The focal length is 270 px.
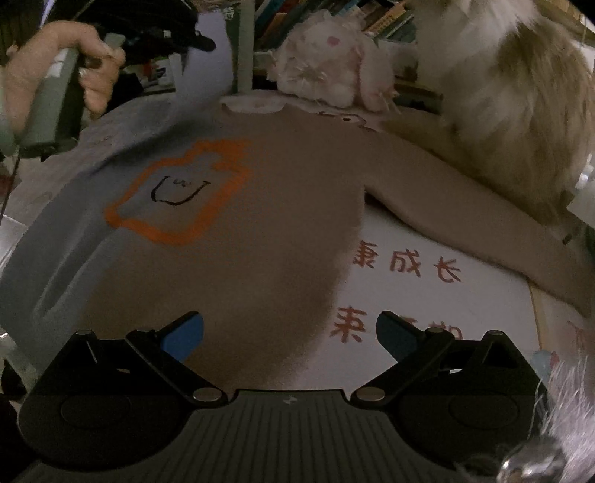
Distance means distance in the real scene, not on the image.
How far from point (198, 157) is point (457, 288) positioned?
0.31 metres

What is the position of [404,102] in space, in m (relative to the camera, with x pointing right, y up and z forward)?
(0.231, 0.286, 0.458)

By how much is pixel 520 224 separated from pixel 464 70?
0.617 feet

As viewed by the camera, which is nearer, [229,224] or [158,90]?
[229,224]

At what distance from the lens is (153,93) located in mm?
625

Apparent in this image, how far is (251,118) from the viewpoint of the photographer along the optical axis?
15.06 inches

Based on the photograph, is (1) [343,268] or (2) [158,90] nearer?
(1) [343,268]

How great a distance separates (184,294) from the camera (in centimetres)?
18.8

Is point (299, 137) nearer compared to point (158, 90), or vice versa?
point (299, 137)

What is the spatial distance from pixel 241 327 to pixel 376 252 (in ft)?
0.40

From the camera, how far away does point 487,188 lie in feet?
0.85

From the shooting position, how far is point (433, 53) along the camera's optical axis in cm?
25.4

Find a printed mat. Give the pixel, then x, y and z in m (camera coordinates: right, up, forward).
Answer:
(428, 297), at (0.106, -0.037, 0.188)

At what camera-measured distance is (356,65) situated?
371 millimetres

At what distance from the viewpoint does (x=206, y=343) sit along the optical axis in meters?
0.16

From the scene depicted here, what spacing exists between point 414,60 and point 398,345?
57.2 centimetres

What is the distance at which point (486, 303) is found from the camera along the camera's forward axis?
0.18 m

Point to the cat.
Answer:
(513, 104)

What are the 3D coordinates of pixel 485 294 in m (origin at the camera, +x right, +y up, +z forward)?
(0.163, -0.038, 0.184)
